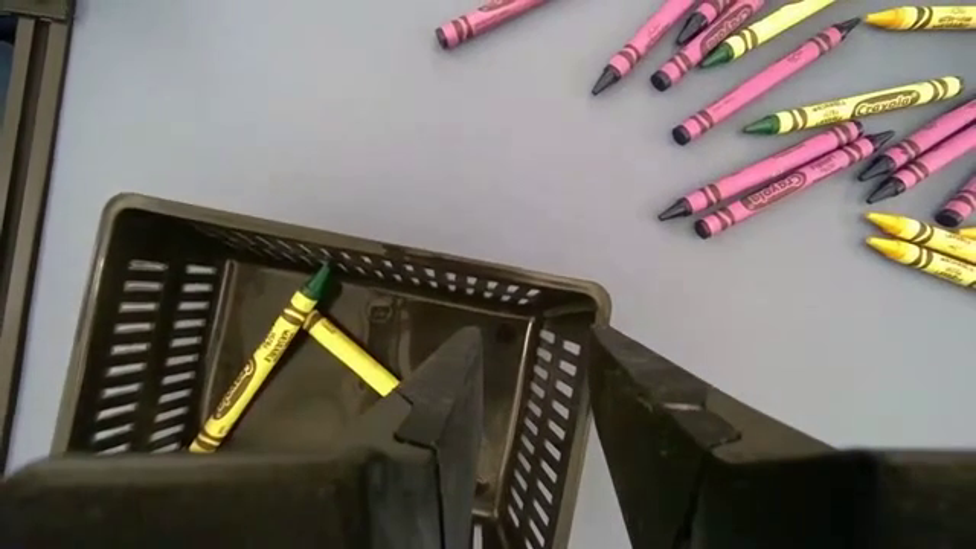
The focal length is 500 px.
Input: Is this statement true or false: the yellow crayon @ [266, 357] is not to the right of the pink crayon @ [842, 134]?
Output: true
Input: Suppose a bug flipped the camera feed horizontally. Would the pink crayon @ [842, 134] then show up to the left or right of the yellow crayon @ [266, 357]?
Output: left
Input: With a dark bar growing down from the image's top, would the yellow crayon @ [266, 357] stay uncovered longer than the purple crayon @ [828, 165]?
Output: yes
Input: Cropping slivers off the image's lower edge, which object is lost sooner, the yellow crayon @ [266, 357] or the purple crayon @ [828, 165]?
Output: the yellow crayon
